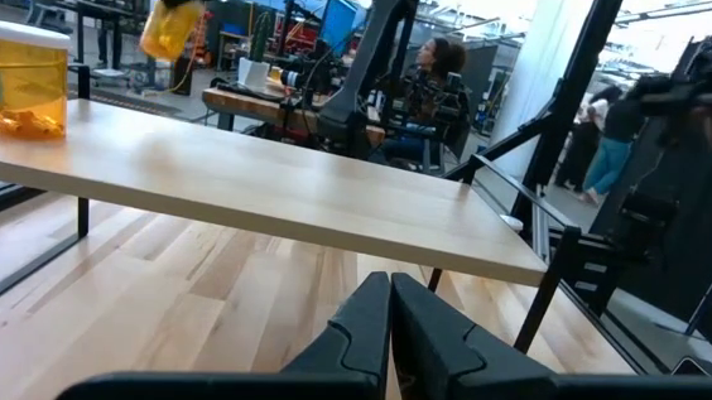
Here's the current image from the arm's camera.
Find the depth of the white cap seen at (0, 29). Measure in mm. Just the number.
=> 240
What lateral offset separates the white cap seen at (0, 29) from the gripper's fingertips? Measure in mm. Just the number. Use signs: + is right.
=> -223
